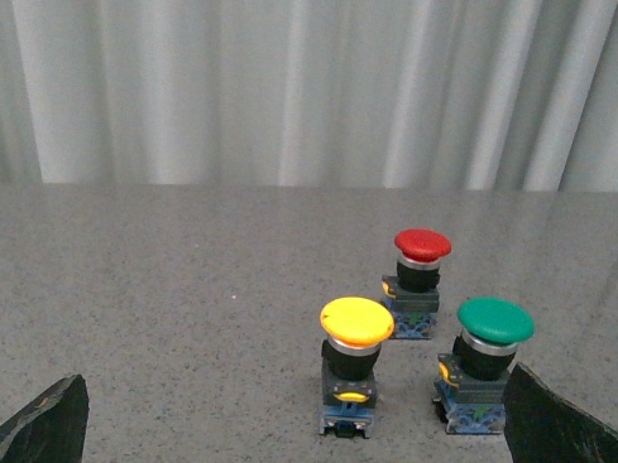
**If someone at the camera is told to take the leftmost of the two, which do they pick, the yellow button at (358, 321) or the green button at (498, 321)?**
the yellow button

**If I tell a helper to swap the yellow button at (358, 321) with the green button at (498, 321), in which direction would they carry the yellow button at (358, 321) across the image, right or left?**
right

